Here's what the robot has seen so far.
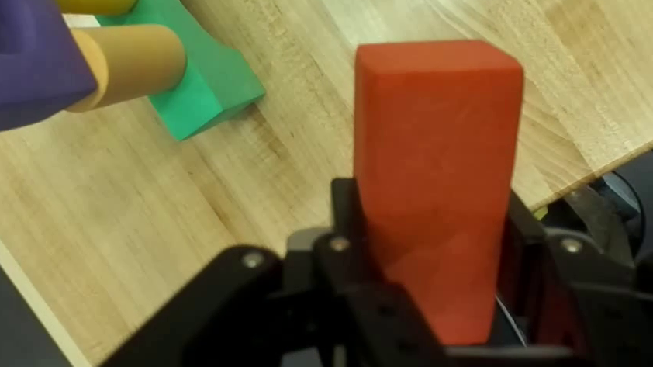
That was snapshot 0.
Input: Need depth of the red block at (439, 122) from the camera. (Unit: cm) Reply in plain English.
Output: Depth: 13.2 cm.
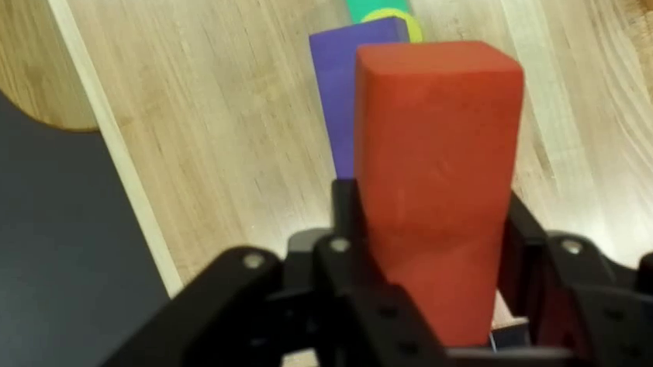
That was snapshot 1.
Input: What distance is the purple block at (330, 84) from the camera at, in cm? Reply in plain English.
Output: It's 23.8 cm away.
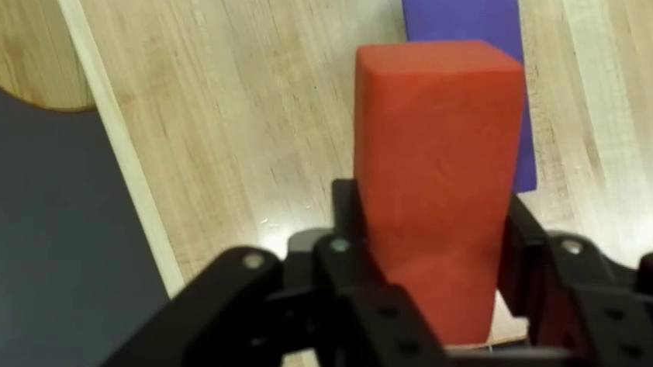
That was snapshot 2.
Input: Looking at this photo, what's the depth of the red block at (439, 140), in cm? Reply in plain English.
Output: I'd estimate 13.1 cm.
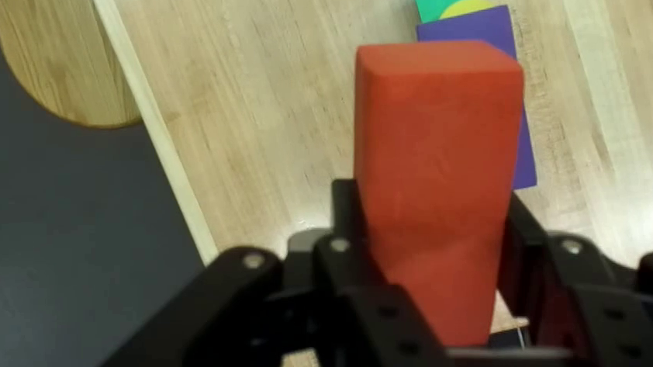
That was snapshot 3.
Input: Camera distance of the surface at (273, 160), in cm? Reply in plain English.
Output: The camera is 50.2 cm from the surface at (273, 160).
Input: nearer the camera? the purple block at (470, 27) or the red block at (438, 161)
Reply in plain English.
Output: It looks like the red block is nearer.
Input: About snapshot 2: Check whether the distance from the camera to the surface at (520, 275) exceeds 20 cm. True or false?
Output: false
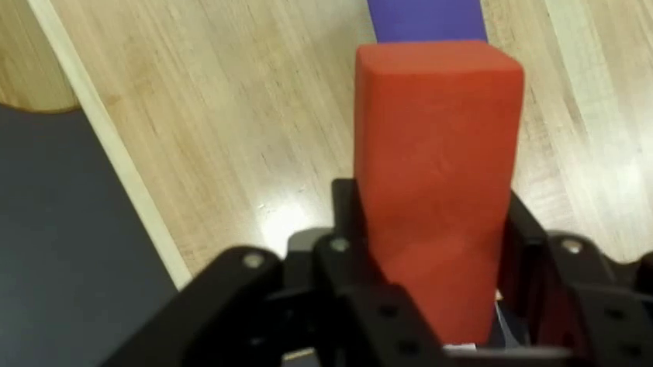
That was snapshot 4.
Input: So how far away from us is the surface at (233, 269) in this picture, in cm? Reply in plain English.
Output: 11.4 cm from the camera.
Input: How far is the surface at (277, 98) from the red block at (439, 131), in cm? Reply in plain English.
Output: Best guess: 32.5 cm.
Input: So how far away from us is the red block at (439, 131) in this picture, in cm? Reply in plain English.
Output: I'd say 13.1 cm.
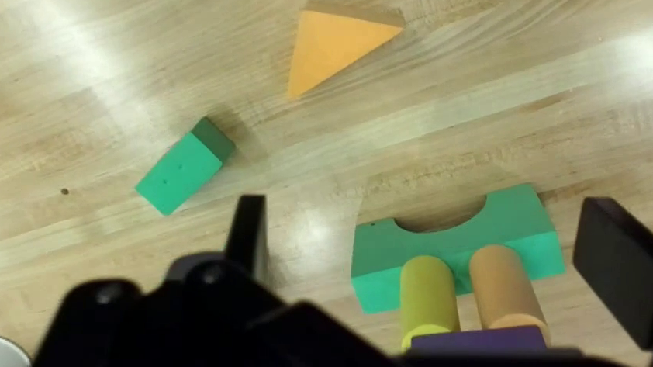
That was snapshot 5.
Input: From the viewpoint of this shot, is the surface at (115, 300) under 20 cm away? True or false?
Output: true
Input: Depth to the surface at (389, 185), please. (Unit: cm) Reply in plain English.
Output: Looks like 48.5 cm.
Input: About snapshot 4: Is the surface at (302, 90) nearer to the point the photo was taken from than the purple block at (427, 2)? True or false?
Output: false
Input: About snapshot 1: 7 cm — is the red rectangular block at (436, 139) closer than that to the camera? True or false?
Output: false
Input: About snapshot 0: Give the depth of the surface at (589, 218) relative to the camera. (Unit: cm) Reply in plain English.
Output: 94.2 cm.
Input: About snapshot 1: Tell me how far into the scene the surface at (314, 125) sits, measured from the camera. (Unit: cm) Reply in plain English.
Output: Close to 48.0 cm.
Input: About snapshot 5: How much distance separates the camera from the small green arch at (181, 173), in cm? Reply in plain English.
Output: Roughly 45.7 cm.
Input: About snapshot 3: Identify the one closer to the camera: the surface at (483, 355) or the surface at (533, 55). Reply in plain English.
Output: That would be the surface at (483, 355).
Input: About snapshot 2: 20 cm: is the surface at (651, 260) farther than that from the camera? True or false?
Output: false
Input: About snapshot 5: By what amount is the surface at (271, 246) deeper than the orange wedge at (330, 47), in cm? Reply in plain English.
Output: The surface at (271, 246) is 12.8 cm farther back.
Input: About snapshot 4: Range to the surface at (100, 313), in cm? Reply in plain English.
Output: Close to 178.4 cm.
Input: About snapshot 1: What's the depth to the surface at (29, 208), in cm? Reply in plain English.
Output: The camera is 178.2 cm from the surface at (29, 208).
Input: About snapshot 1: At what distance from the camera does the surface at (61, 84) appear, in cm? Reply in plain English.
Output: It's about 87.9 cm away.
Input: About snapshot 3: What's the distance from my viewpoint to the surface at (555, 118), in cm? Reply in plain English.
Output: Estimated at 44.9 cm.
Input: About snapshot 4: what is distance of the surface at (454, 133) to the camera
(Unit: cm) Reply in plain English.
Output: 13.1 cm, roughly.
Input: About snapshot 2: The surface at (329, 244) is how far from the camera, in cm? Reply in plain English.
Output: The surface at (329, 244) sits about 12.6 cm away.
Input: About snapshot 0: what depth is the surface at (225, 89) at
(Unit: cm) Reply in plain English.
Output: Roughly 33.7 cm.
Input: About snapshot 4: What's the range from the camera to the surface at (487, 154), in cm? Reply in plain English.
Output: Somewhere near 13.4 cm.
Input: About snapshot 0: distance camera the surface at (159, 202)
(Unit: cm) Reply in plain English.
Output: 43.8 cm from the camera.
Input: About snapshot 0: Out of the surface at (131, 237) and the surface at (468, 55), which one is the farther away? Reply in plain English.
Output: The surface at (131, 237) is more distant.
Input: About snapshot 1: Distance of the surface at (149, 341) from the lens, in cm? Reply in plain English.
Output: Roughly 9.4 cm from the viewpoint.
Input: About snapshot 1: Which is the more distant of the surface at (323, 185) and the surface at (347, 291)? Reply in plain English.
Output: The surface at (323, 185), I'd say.
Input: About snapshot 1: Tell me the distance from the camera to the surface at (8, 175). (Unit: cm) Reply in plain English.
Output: 176.8 cm.
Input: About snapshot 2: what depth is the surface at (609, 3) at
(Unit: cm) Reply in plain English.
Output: I'd say 38.5 cm.
